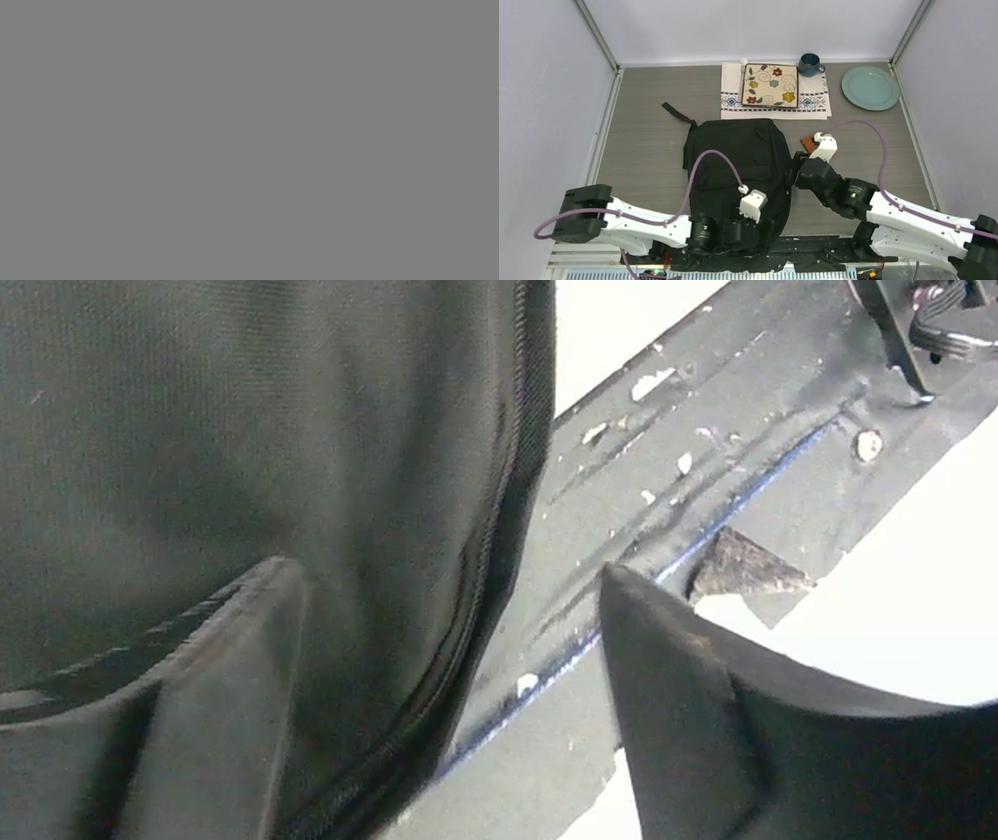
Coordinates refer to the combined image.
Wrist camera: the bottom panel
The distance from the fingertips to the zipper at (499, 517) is 46 millimeters.
